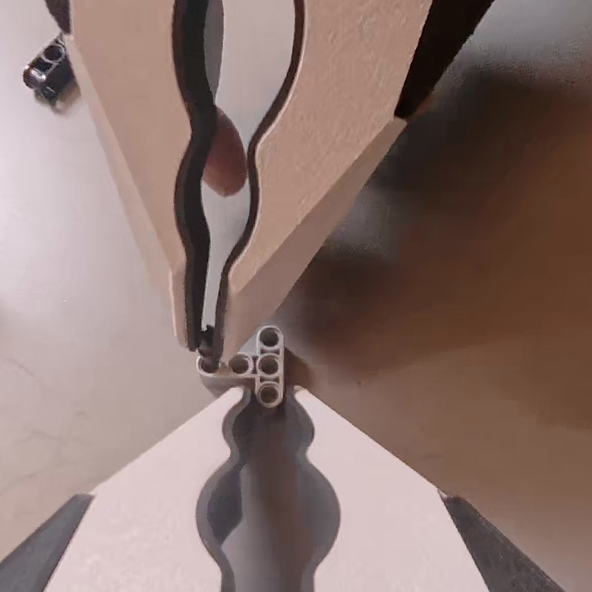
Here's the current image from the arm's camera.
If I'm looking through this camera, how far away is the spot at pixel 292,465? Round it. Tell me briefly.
The distance between the lens and the spot at pixel 292,465 is 15 centimetres.

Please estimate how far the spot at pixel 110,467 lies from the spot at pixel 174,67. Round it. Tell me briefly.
Straight-line distance, the spot at pixel 110,467 to the spot at pixel 174,67: 9 centimetres.

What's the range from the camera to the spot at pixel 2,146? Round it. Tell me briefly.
Measured from the camera, the spot at pixel 2,146 is 19 centimetres away.

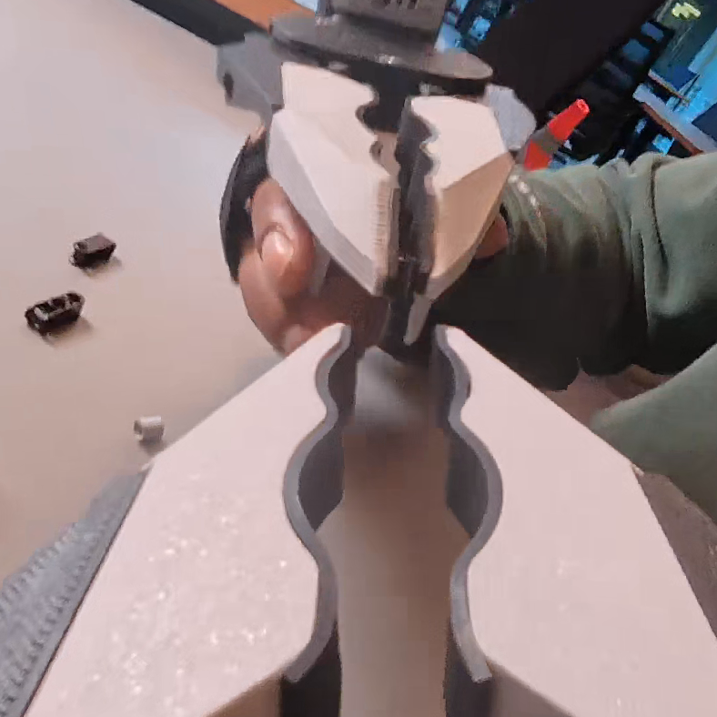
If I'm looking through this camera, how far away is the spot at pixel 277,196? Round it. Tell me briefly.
The distance between the lens and the spot at pixel 277,196 is 20 centimetres.

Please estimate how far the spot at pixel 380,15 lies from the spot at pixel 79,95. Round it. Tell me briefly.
Straight-line distance, the spot at pixel 380,15 to the spot at pixel 79,95: 25 centimetres.

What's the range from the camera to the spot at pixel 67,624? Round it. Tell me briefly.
Measured from the camera, the spot at pixel 67,624 is 7 centimetres away.

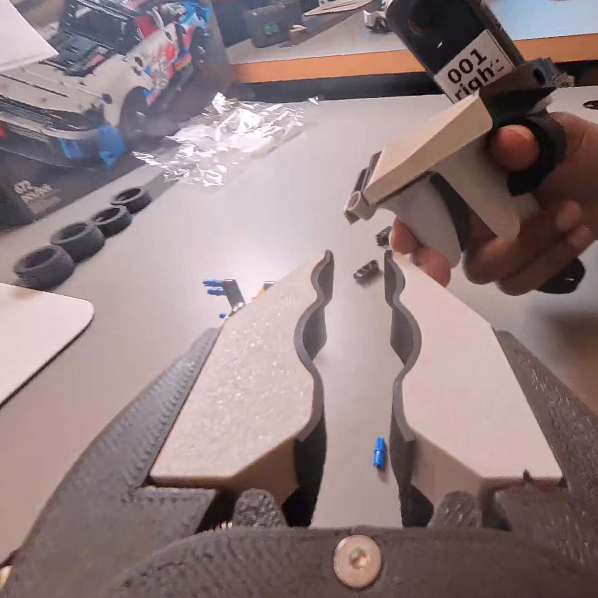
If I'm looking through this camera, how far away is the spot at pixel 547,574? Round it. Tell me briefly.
The distance between the lens and the spot at pixel 547,574 is 5 centimetres.

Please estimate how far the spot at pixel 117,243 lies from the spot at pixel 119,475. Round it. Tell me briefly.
Straight-line distance, the spot at pixel 117,243 to the spot at pixel 119,475: 42 centimetres.

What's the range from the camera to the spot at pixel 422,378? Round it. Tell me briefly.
Measured from the camera, the spot at pixel 422,378 is 8 centimetres away.

